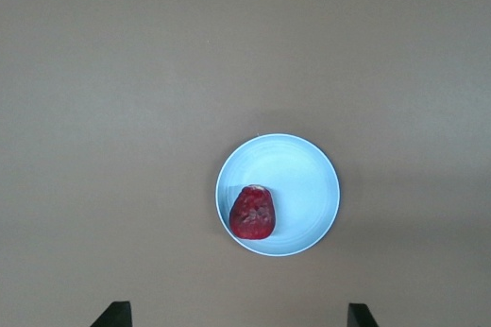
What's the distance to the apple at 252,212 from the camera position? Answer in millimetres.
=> 543 millimetres
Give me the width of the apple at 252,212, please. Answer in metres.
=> 0.067 metres
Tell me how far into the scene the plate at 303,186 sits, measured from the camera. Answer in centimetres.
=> 60.3 centimetres
